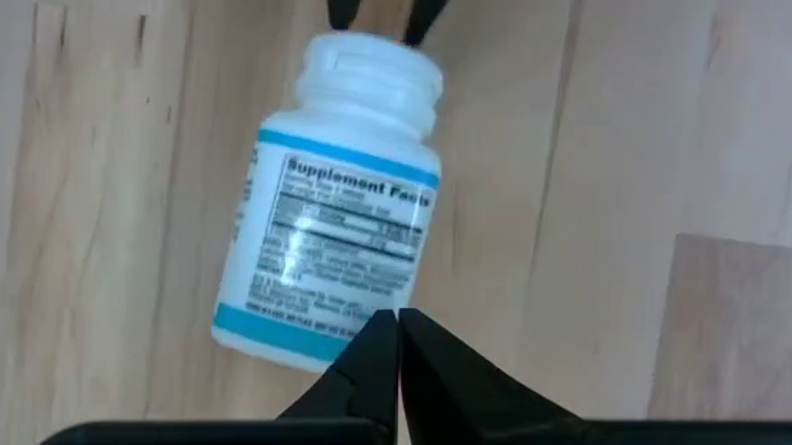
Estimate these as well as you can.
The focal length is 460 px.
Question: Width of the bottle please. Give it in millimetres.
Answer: 46 mm

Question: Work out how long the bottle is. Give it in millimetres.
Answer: 81 mm

